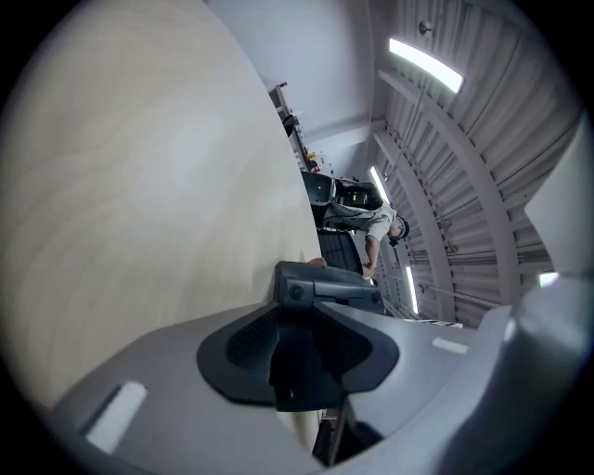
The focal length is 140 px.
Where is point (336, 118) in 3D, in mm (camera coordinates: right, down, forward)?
(939, -2780, 2696)

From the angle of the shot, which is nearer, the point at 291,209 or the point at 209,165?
the point at 209,165

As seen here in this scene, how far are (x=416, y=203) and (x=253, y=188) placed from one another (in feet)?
10.968

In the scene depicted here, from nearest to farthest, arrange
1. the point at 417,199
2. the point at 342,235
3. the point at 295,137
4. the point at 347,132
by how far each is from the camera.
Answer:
the point at 342,235 < the point at 295,137 < the point at 417,199 < the point at 347,132

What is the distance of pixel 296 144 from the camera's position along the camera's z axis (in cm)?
160.2

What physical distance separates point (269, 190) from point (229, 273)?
16.2cm

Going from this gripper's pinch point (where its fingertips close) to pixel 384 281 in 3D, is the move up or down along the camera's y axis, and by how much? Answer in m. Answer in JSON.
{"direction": "down", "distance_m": 1.512}

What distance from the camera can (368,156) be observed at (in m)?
3.759

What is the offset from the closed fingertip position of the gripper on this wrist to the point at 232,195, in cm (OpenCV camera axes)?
(-7.2, -9.3, 2.0)

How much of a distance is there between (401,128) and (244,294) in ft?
13.052

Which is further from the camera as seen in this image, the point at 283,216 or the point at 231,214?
the point at 283,216

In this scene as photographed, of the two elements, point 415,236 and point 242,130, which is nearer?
point 242,130

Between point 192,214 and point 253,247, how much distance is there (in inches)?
2.92

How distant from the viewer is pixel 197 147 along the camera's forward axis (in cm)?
9.2

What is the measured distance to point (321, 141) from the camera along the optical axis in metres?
3.160

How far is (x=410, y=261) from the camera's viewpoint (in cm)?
339.9

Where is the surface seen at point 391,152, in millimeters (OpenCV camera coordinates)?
(2225, -1950, 2659)

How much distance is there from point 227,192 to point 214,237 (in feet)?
0.164

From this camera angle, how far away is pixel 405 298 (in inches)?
138.79

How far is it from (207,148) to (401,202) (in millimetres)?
4324

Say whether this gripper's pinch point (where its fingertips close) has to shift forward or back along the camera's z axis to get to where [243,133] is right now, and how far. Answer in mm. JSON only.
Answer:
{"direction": "forward", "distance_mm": 67}

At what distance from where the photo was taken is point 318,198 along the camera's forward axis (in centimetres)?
117.2

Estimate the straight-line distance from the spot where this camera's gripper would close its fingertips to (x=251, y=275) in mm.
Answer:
59

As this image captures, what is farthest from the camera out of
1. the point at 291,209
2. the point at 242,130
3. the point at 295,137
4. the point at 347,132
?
the point at 347,132

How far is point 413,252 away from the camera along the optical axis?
10.453 feet

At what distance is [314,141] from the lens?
3142 mm

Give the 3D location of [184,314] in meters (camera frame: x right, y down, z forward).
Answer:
(-0.062, 0.044, 0.059)
